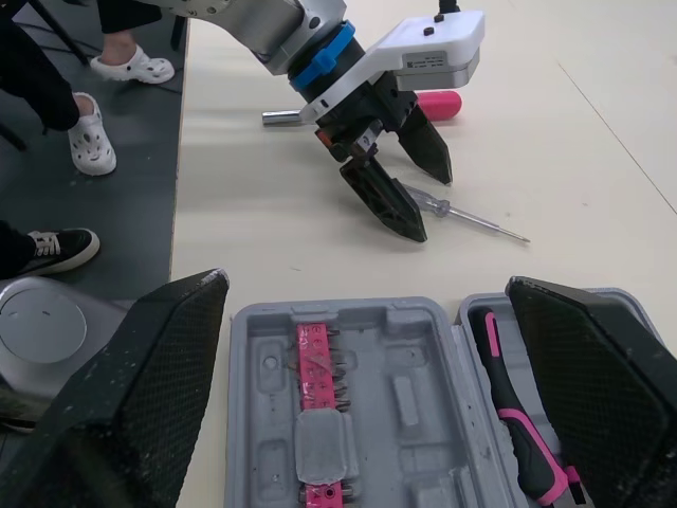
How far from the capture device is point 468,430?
198 millimetres

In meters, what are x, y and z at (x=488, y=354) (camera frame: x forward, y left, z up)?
(0.225, -0.081, -0.053)

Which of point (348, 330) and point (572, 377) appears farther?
point (348, 330)

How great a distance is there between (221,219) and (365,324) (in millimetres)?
125

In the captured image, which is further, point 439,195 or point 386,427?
point 439,195

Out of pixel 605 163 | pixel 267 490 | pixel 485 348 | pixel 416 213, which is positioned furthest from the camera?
pixel 605 163

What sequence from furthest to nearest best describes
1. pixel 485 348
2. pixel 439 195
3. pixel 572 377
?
pixel 439 195 → pixel 485 348 → pixel 572 377

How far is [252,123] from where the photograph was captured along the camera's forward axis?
13.55 inches

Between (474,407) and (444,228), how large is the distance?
12.8 cm

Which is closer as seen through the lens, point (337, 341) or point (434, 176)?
point (337, 341)

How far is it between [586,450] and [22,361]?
319mm

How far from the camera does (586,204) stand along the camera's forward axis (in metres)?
0.319

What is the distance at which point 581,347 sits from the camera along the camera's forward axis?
0.236ft

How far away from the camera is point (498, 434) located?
0.662 feet

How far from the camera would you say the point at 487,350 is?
0.226 metres

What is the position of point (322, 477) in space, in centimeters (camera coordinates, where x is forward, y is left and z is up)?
(18.3, 0.8, -9.8)

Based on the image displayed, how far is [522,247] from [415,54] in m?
0.150

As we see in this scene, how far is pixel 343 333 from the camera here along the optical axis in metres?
0.233

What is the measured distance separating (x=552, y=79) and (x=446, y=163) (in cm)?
21.5

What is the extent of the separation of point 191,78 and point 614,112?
40.7cm

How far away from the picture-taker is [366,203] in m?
0.281

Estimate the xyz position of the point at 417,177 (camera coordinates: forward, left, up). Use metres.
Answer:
(0.318, -0.060, 0.062)

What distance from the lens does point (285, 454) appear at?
19.5cm
